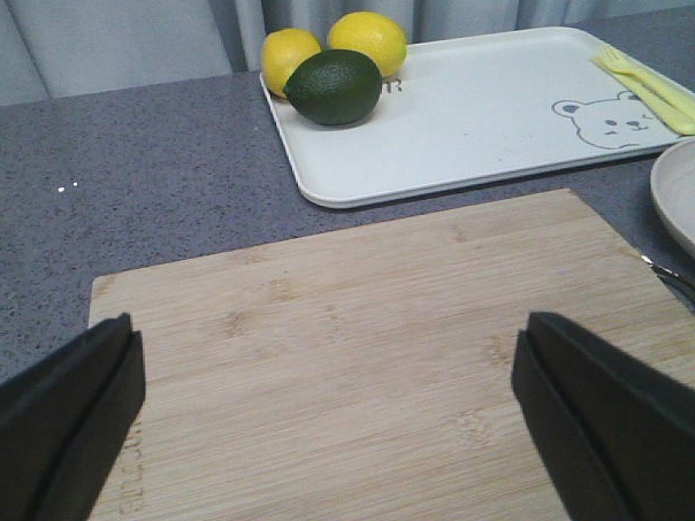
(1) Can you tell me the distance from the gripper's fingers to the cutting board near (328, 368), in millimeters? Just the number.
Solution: 174
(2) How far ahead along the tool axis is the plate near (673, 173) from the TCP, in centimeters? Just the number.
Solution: 30.5
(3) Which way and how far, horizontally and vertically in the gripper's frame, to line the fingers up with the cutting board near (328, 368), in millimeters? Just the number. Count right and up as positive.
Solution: (3, -98)
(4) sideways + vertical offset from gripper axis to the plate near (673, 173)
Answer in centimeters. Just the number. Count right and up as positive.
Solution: (25.8, -4.2)
